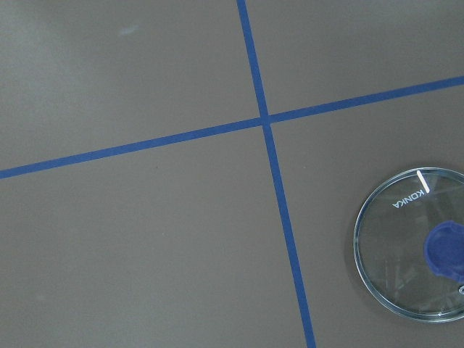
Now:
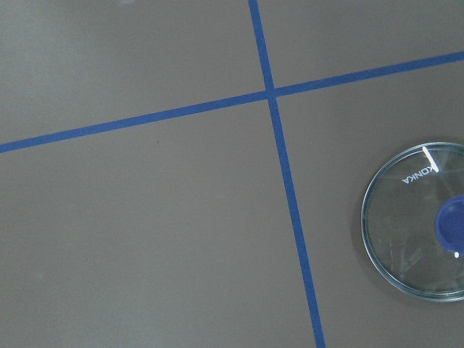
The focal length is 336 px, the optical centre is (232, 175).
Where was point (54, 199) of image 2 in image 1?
[55, 222]
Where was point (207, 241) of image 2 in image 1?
[204, 264]
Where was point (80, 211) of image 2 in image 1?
[80, 234]
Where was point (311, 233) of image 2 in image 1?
[305, 255]
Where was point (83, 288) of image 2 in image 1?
[83, 310]
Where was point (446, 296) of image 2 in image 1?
[437, 316]
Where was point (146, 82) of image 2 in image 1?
[145, 109]
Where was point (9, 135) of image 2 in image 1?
[12, 161]
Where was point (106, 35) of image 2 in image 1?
[107, 64]
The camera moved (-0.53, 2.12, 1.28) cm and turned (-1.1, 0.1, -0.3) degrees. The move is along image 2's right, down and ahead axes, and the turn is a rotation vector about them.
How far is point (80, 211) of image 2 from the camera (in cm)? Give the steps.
Match in image 1: (80, 234)
Lens distortion: small
Corrected for the turn = (80, 234) rotated by (1.1, -0.1, 0.3) degrees = (79, 227)
Parallax in y = 227 − 211 = 16 px
Pixels from centre = 227 − 175 = 52 px
Depth = (focal length × move down − pixels from centre × move ahead) ÷ parallax = (336 × 2.12 − 52 × 1.28) ÷ 16 = (712.32 − 66.56) ÷ 16 = 645.76 ÷ 16 = 40.4 cm
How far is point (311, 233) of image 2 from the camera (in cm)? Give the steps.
Match in image 1: (305, 255)
Lens distortion: small
Corrected for the turn = (305, 255) rotated by (1.1, -0.1, 0.3) degrees = (304, 249)
Parallax in y = 249 − 233 = 16 px
Pixels from centre = 249 − 175 = 74 px
Depth = (focal length × move down − pixels from centre × move ahead) ÷ parallax = (336 × 2.12 − 74 × 1.28) ÷ 16 = (712.32 − 94.72) ÷ 16 = 617.6 ÷ 16 = 38.6 cm
